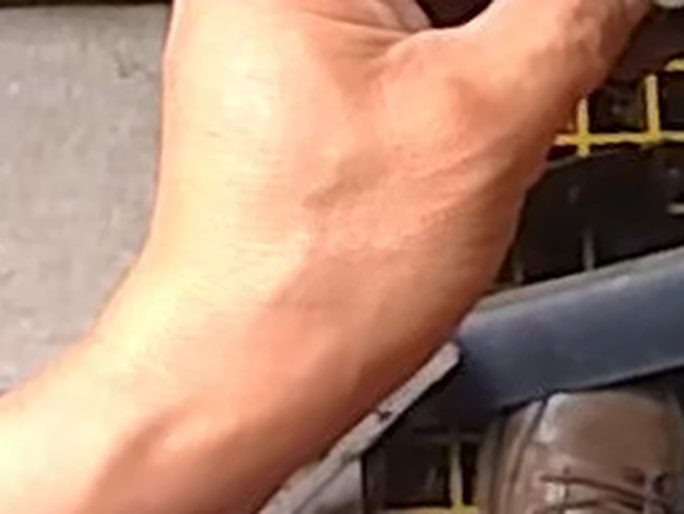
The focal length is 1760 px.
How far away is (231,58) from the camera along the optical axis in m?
0.32

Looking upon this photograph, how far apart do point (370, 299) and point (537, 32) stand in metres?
0.06

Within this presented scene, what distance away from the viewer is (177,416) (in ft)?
1.04

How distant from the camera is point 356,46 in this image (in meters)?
0.31

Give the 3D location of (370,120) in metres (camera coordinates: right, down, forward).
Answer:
(0.005, -0.024, 0.309)

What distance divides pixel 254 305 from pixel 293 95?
3.8 cm

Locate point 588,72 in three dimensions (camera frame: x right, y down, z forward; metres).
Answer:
(0.046, -0.034, 0.330)

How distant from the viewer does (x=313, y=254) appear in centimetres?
31.1

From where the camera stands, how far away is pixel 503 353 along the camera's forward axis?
2.886 ft

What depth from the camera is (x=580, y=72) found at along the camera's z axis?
32.8 centimetres

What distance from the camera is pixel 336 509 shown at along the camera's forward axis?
907 mm

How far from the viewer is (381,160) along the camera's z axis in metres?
0.31

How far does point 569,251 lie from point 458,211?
63.3cm

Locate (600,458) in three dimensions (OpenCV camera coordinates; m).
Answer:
(0.126, 0.098, 0.870)

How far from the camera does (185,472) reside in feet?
1.04
